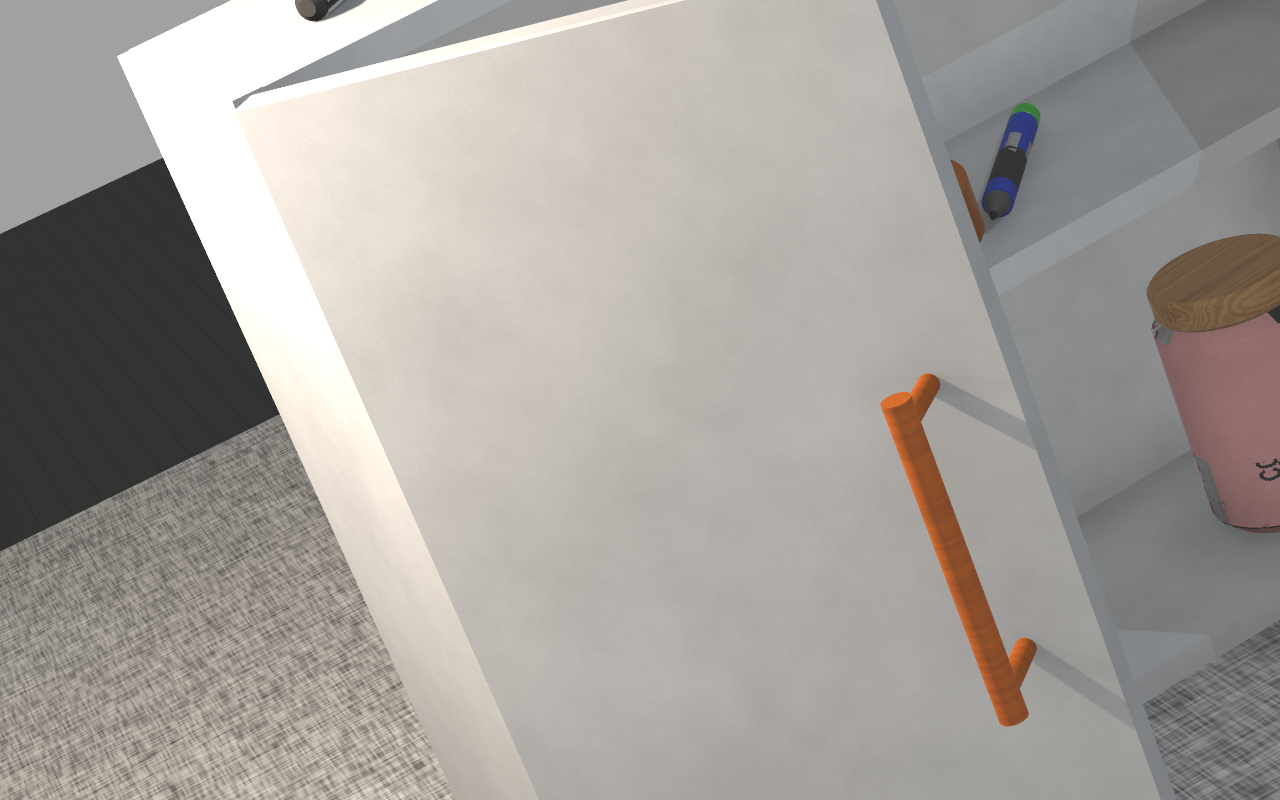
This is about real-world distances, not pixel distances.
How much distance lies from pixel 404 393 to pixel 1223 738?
39.2 centimetres

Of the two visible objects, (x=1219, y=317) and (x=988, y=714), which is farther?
(x=1219, y=317)

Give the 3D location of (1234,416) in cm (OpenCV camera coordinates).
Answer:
(26.5, 0.7, 140.0)

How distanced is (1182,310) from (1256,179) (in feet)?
0.513

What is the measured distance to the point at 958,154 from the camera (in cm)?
142.0

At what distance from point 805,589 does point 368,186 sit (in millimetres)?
214

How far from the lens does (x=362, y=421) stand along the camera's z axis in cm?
120.1

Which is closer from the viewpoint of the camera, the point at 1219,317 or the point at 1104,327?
the point at 1219,317

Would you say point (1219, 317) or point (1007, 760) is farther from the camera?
point (1219, 317)

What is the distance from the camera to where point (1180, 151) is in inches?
52.11

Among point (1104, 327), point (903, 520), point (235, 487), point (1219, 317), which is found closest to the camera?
point (903, 520)

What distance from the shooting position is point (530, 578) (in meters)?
1.182

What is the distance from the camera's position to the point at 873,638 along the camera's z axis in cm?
114.0

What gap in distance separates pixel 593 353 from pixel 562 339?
0.48 inches

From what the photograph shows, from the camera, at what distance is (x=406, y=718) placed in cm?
161.4

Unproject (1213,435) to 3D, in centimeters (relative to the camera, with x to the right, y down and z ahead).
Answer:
(25.7, 1.6, 141.2)

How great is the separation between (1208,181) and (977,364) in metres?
0.474

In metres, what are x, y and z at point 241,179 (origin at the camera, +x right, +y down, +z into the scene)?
(-0.150, -0.083, 1.183)

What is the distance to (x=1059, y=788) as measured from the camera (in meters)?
1.144

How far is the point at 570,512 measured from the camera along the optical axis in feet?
3.807

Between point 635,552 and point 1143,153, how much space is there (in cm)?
32.3

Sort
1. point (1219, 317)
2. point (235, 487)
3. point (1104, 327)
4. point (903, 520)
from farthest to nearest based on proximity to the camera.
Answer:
point (235, 487), point (1104, 327), point (1219, 317), point (903, 520)

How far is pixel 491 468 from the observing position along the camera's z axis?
1.163 meters
